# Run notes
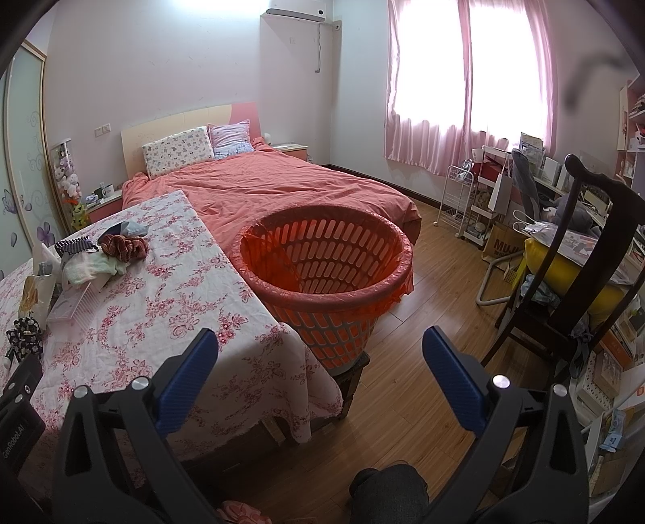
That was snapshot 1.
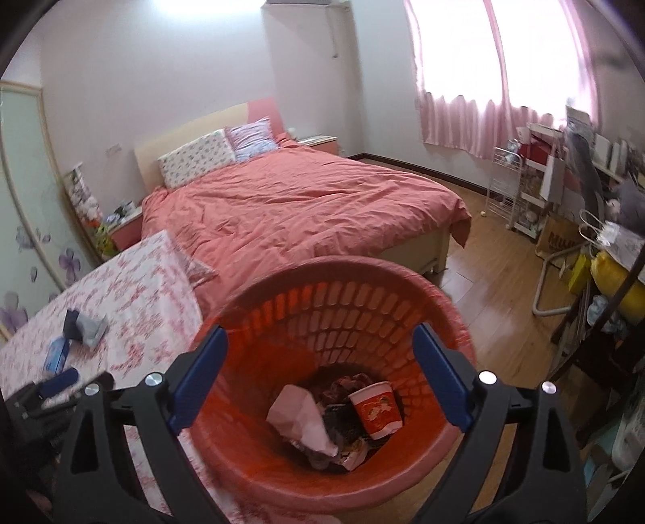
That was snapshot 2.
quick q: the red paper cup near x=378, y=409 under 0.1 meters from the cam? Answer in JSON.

{"estimate": false}

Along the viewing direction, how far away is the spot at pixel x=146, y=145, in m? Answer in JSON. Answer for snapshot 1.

{"estimate_m": 1.66}

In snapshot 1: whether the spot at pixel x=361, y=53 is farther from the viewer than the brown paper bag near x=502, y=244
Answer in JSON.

{"estimate": true}

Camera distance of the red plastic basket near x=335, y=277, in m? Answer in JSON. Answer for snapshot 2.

{"estimate_m": 0.32}

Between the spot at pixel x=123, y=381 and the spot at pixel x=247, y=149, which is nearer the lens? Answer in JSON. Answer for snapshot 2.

{"estimate": "spot at pixel x=123, y=381"}

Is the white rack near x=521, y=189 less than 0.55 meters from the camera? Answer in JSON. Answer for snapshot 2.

{"estimate": false}

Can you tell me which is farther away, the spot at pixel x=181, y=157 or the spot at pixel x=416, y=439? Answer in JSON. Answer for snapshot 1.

{"estimate": "spot at pixel x=181, y=157"}

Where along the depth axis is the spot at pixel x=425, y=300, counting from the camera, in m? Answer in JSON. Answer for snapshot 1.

{"estimate_m": 1.28}

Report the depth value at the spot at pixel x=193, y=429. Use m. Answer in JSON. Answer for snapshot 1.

{"estimate_m": 0.20}

